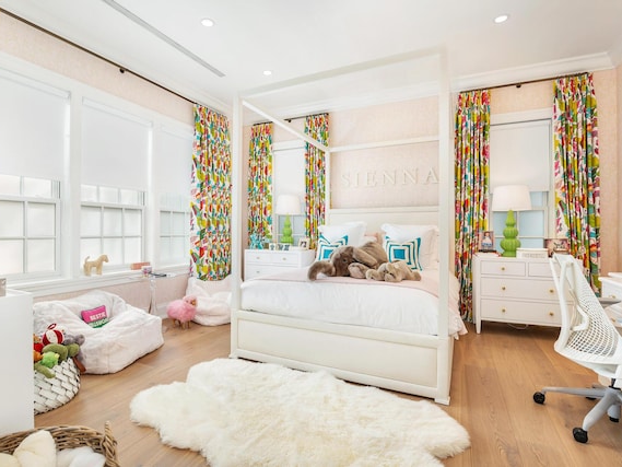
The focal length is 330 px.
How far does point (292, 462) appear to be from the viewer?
140 centimetres

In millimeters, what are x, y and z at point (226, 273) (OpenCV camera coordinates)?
(-1161, 554, 4513)

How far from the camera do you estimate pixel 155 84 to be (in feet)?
11.8

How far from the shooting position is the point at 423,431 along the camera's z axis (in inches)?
64.1

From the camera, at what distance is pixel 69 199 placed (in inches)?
112

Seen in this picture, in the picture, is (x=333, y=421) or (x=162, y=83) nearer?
(x=333, y=421)

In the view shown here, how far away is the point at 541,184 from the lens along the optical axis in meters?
3.62

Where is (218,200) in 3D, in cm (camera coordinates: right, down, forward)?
(-124, -44, 436)

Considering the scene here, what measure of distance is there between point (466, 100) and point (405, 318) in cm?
288

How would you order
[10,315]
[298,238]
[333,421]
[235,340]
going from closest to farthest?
[10,315], [333,421], [235,340], [298,238]

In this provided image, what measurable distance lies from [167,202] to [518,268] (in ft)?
12.5

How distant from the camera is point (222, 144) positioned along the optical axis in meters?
4.46

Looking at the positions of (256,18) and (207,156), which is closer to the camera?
(256,18)

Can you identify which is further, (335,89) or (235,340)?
(335,89)

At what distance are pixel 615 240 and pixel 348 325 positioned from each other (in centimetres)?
301

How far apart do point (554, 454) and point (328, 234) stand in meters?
2.58

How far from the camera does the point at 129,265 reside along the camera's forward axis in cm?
349

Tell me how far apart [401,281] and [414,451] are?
3.51 ft

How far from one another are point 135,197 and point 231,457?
3.02m

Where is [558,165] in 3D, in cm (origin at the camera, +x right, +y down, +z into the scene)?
(249, -69, 348)

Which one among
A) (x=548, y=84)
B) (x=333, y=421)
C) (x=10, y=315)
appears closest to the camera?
(x=10, y=315)

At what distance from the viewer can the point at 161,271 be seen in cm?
374

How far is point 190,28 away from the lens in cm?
276
